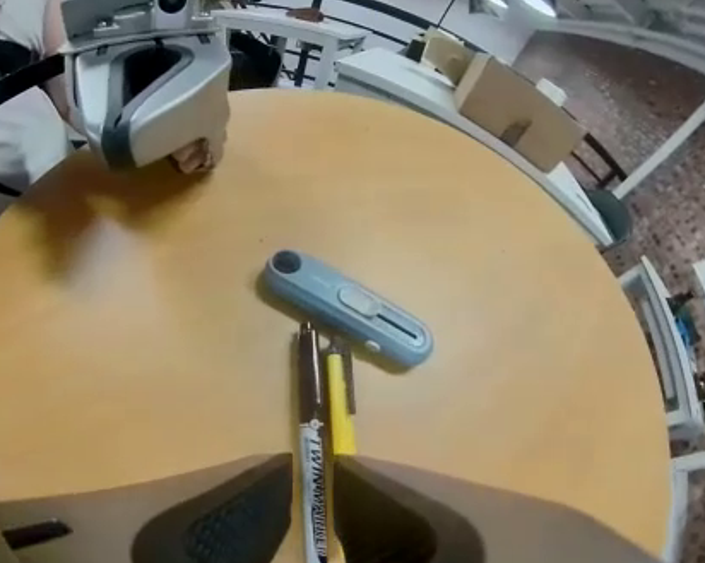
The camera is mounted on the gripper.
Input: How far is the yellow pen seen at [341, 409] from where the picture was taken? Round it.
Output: roughly 12 cm
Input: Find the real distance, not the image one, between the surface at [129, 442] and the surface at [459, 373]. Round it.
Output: roughly 20 cm
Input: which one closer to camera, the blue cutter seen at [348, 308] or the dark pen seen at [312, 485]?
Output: the dark pen
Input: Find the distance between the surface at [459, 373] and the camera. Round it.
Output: roughly 17 cm
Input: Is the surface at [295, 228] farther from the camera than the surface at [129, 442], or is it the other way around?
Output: the surface at [295, 228]
